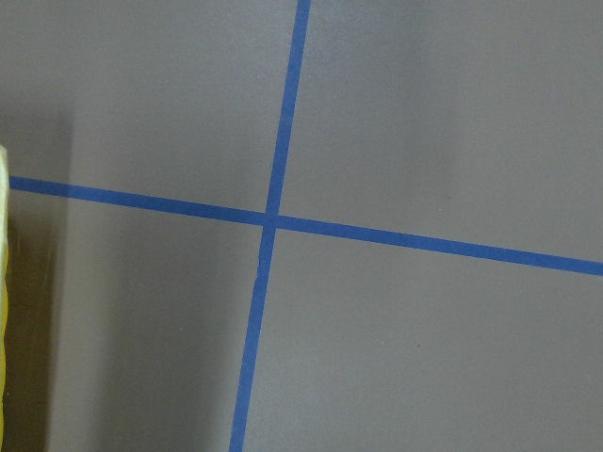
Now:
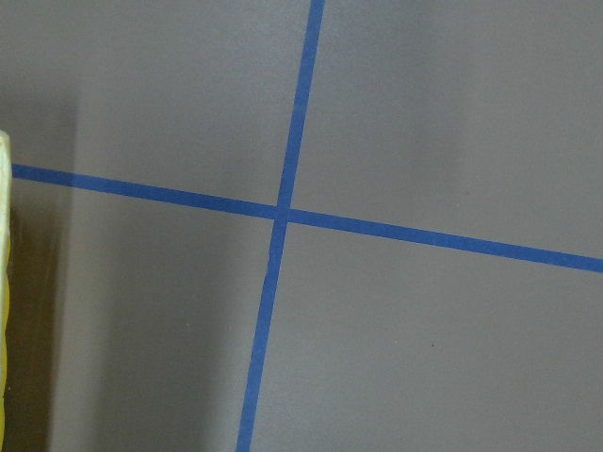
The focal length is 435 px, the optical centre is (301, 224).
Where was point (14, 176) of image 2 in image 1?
[11, 188]
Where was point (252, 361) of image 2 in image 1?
[243, 363]
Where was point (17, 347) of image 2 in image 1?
[16, 353]
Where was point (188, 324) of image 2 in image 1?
[181, 328]
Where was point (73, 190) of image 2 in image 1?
[69, 201]
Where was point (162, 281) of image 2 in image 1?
[155, 287]
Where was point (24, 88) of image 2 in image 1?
[22, 104]
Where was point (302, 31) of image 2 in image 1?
[288, 45]
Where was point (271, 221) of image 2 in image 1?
[260, 228]
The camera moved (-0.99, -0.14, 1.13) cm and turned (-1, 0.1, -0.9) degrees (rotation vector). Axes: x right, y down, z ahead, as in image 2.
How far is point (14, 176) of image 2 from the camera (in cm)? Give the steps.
In image 1: (11, 188)
Lens distortion: small
Corrected for the turn = (11, 188) rotated by (1, -0.1, 0.9) degrees = (10, 176)
Parallax in x = 10 - 14 = -4 px, too small to triangulate
Estimated depth ≈ 31.4 cm
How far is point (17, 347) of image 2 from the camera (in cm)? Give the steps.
In image 1: (16, 353)
Lens distortion: small
Corrected for the turn = (16, 353) rotated by (1, -0.1, 0.9) degrees = (14, 340)
Parallax in y = 340 - 347 = -7 px, too small to triangulate
Estimated depth ≈ 31.2 cm
